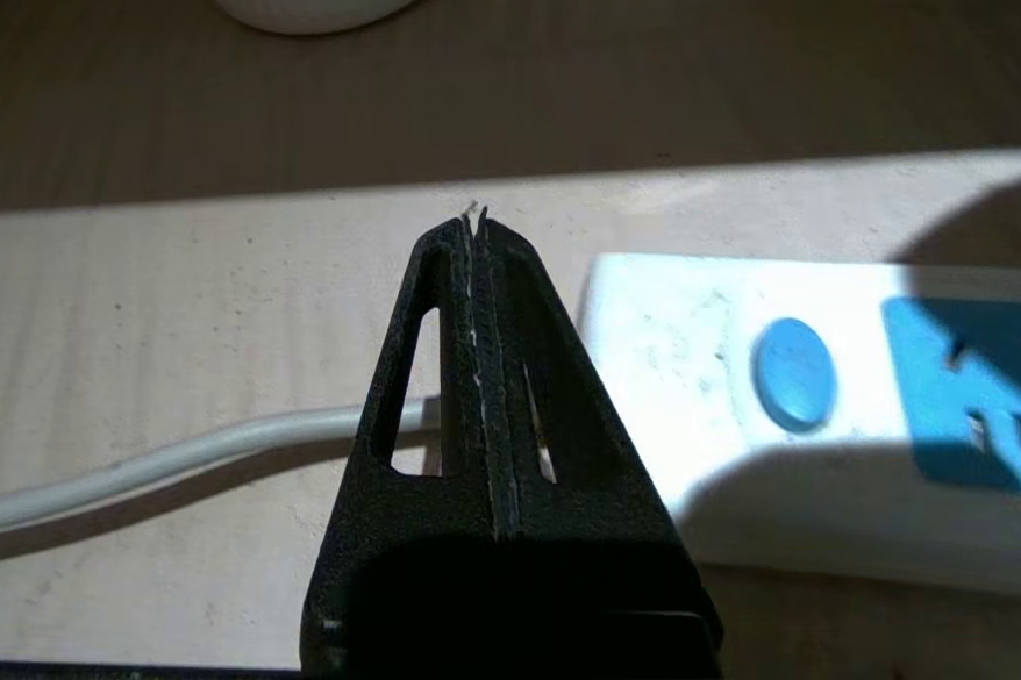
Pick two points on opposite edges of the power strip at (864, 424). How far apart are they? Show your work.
Physical size ~ 5.6 cm
Endpoints: (857, 575), (872, 264)
Apparent size = sqrt((872 - 857)**2 + (575 - 264)**2) = 311 px
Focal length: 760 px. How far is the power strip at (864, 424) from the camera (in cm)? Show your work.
Distance from the camera = focal length * physical size / apparent size = 760 * 5.6 / 311 = 13.7 cm
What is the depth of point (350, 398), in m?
0.169
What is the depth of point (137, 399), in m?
0.177
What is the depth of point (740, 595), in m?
0.135
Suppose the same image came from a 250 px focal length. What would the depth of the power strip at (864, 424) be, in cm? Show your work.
Distance from the camera = focal length * physical size / apparent size = 250 * 5.6 / 311 = 4.5 cm
